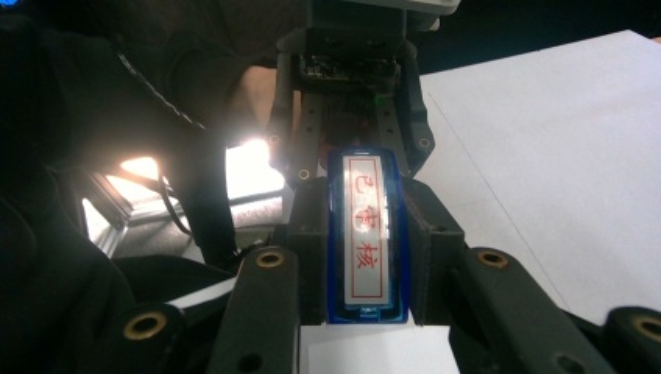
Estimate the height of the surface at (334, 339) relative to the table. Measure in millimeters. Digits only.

0

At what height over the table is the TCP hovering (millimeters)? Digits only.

161

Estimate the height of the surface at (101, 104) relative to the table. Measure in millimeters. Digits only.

128

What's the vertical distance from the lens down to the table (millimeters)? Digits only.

244

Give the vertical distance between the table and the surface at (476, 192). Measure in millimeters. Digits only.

0

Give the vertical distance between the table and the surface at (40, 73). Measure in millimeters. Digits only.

164

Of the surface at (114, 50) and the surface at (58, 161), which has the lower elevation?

surface at (58, 161)

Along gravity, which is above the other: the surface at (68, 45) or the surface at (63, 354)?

surface at (68, 45)

